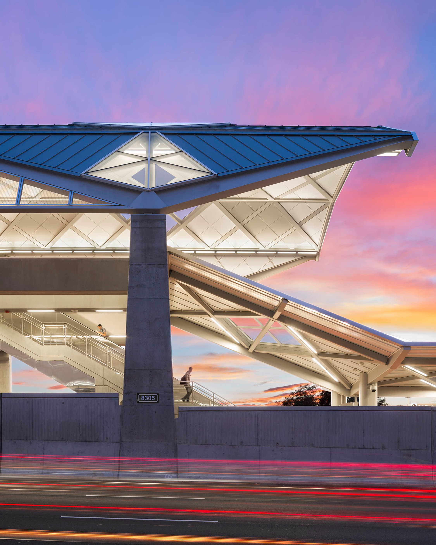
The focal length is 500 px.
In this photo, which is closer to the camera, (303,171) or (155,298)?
(155,298)

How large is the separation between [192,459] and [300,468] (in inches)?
134

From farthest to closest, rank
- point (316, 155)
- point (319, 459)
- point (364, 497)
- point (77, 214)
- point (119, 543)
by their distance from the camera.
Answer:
point (77, 214)
point (316, 155)
point (319, 459)
point (364, 497)
point (119, 543)

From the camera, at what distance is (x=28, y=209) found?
1925 centimetres

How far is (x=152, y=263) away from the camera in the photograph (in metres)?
17.8

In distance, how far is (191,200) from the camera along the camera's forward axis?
1928cm

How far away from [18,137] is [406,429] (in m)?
19.4

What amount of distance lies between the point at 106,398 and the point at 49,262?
982cm

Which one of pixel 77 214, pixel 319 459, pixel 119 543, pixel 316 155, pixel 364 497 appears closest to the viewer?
pixel 119 543

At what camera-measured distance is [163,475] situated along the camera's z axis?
15508mm

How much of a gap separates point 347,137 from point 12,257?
2057 centimetres

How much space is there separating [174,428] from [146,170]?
10.1 meters

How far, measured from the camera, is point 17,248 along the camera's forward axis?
3519 cm

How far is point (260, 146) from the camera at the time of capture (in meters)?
21.4

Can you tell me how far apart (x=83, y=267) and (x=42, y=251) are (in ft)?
44.3

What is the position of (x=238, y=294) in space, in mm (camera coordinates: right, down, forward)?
(1022, 1135, 25281)

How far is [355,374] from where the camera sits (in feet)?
106

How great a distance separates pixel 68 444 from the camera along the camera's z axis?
640 inches

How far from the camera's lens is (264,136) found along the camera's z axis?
22266mm

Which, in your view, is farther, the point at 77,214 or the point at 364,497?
the point at 77,214

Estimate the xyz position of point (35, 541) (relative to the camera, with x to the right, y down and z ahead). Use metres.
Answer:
(-2.67, 3.95, 7.27)

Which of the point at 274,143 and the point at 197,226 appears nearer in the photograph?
the point at 274,143

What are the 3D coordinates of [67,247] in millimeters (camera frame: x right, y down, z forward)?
(-10840, -1815, 35750)
